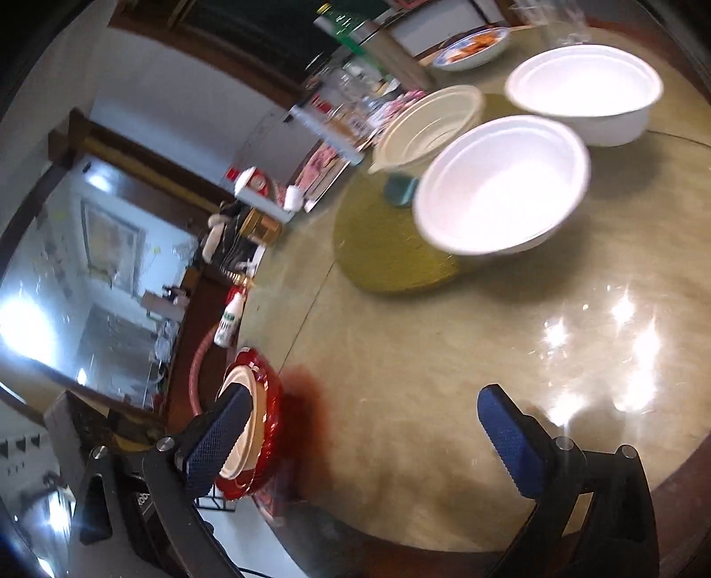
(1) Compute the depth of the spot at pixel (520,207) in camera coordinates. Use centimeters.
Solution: 17.2cm
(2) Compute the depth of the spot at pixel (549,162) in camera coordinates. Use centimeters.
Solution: 14.0cm
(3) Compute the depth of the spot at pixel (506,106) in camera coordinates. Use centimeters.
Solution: 23.6cm
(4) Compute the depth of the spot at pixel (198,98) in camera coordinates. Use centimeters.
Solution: 116.5cm
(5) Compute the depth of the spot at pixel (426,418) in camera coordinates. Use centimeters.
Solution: 21.0cm
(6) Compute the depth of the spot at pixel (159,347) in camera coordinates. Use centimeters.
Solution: 108.1cm
